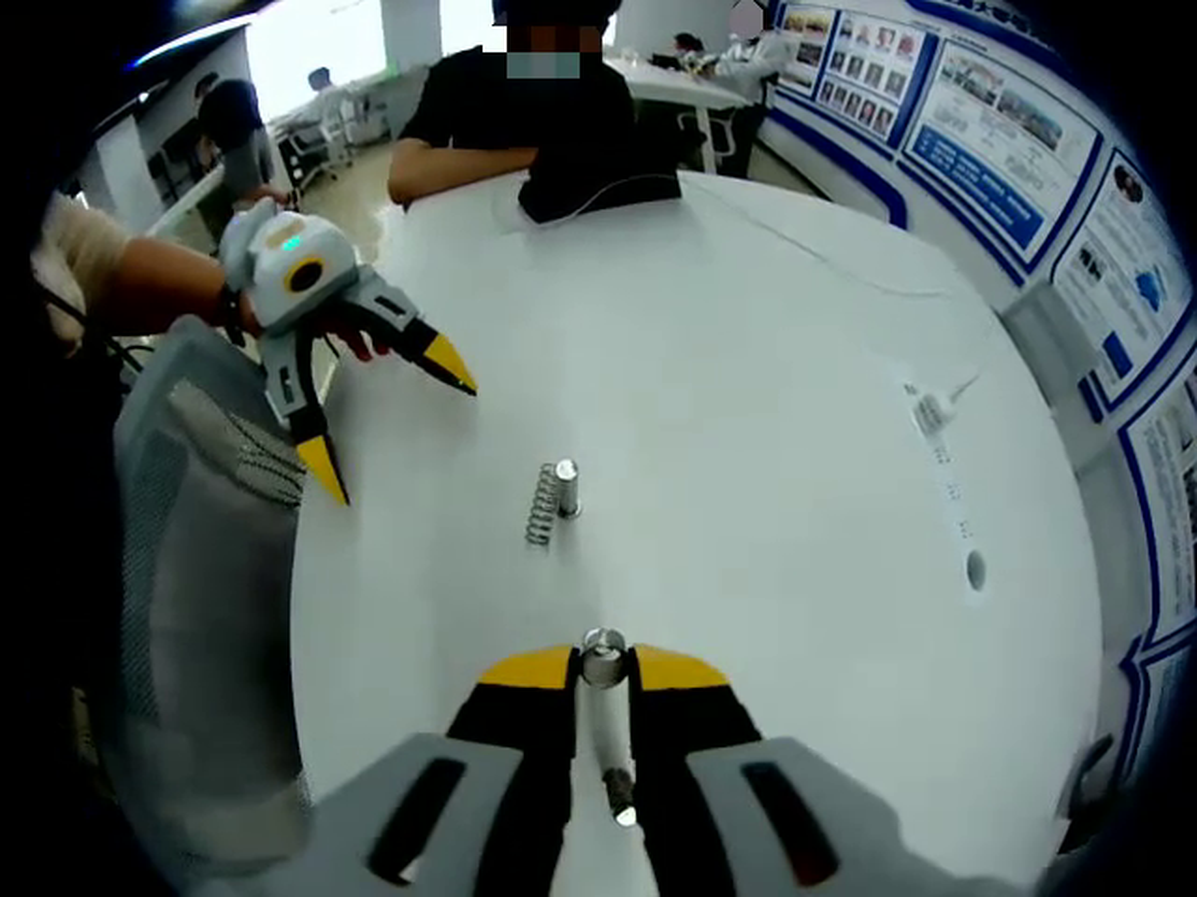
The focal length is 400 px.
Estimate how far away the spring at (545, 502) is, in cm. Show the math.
Physical span ≈ 5.0 cm
Opposite edges: (535, 544), (553, 472)
Span in pixels = √((553 − 535)² + (544 − 472)²) = 74 px
Depth = focal length × physical span ÷ span in pixels = 400 × 5.0 ÷ 74 = 27.0 cm
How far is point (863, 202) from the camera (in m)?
1.779
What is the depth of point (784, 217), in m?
0.482
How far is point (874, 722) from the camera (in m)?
0.193
